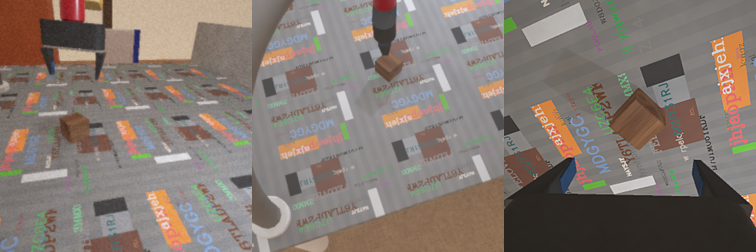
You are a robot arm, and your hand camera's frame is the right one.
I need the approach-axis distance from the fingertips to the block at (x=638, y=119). That'd be 9.5 centimeters.
